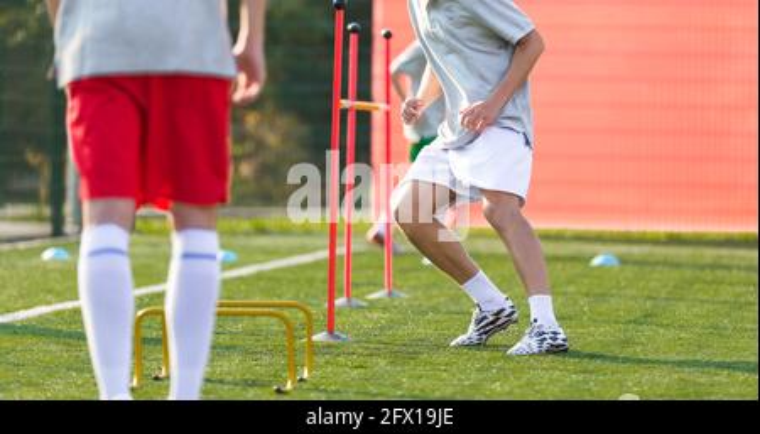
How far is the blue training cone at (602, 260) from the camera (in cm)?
2129.7
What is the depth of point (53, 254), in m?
21.109
